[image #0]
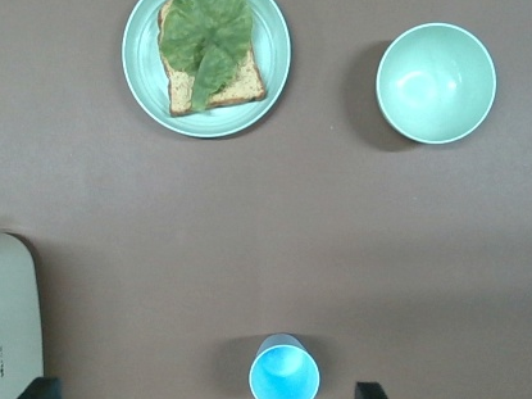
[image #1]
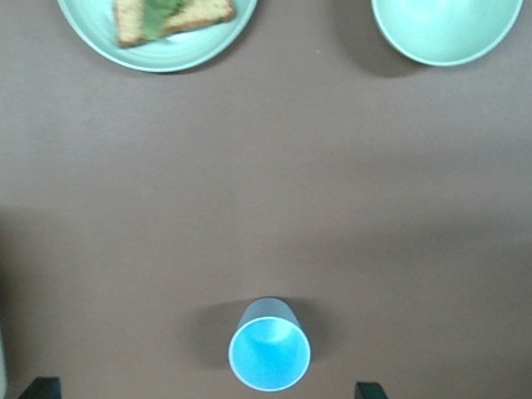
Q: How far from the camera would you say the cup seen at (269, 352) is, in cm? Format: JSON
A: {"estimate_cm": 53.5}
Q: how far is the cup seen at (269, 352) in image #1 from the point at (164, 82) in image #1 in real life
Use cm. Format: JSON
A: {"estimate_cm": 30.6}
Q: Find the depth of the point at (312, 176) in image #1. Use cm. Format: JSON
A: {"estimate_cm": 53.0}
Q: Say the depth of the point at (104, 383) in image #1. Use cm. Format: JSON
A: {"estimate_cm": 55.6}
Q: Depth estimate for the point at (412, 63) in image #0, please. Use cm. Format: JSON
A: {"estimate_cm": 61.0}
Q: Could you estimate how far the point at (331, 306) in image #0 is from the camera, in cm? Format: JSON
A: {"estimate_cm": 62.7}
